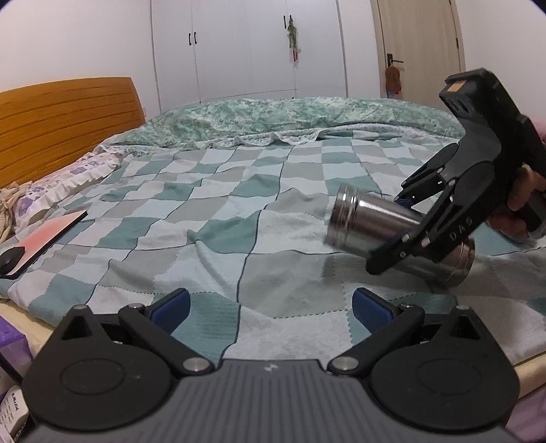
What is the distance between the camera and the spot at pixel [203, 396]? ~4.9 centimetres.
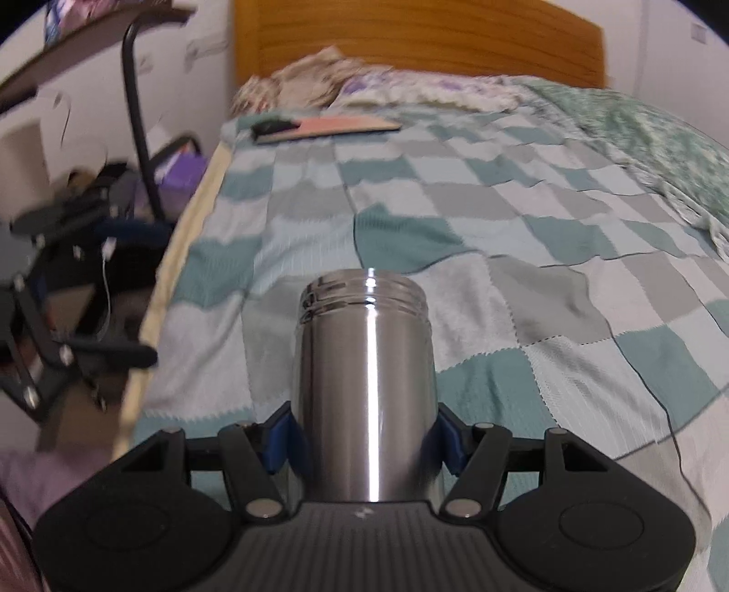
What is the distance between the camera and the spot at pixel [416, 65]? ~102.4 centimetres.
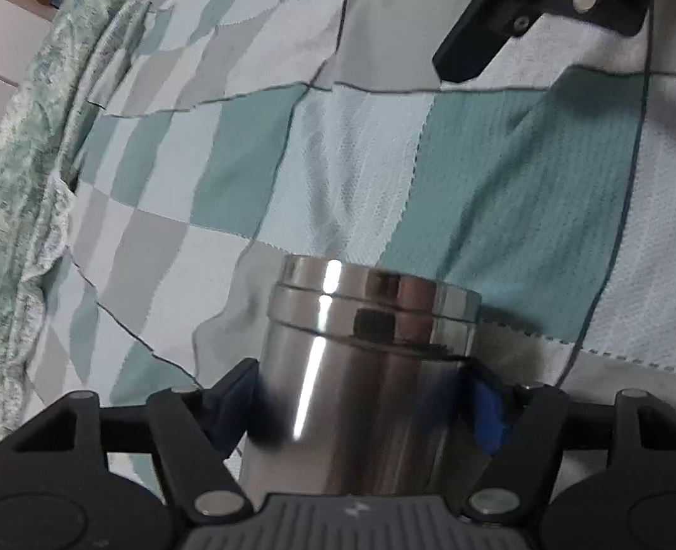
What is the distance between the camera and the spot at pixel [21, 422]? ~56.2 centimetres.
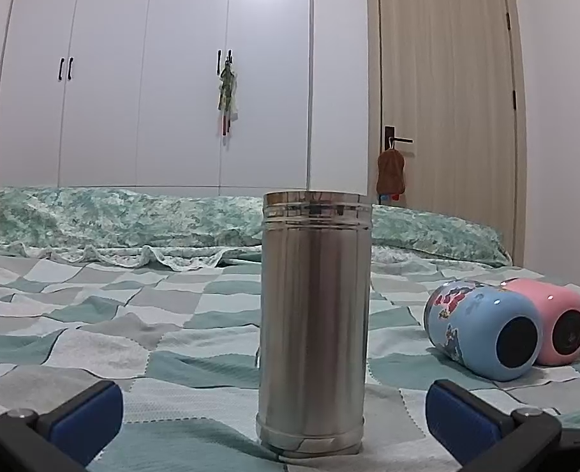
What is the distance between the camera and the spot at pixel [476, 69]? ~243.8 centimetres.
